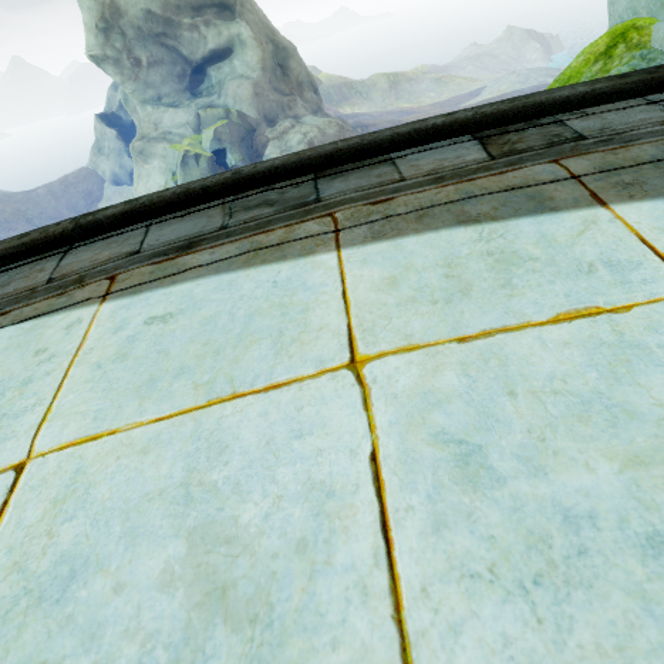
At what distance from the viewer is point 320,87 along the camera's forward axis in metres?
63.6

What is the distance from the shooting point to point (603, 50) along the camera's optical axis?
159 inches

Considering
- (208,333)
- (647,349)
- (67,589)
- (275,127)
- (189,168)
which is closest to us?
(67,589)

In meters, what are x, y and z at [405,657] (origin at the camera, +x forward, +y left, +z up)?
(0.64, -0.10, -0.44)

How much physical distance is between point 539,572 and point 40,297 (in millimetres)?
2174

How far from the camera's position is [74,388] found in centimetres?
140

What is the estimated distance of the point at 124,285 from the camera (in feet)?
6.40

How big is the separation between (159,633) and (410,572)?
0.40 meters

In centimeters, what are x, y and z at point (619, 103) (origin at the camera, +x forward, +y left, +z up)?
(226, -153, 122)

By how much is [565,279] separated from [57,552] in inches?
52.0

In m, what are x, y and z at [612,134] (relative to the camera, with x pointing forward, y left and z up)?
(1.94, -1.27, 0.90)

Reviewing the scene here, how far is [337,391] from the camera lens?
1.09 metres

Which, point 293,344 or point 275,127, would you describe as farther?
point 275,127

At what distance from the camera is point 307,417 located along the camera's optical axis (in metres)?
1.05

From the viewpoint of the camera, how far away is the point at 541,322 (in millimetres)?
1088

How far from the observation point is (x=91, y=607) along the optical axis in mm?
827

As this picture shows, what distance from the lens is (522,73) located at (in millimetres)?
54030

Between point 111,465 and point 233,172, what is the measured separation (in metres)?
2.06

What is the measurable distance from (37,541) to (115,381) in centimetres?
48

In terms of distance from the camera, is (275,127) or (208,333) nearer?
(208,333)

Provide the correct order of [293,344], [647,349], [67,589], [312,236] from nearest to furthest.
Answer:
[67,589], [647,349], [293,344], [312,236]

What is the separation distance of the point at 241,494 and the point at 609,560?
640 mm

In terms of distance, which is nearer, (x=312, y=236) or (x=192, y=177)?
(x=312, y=236)
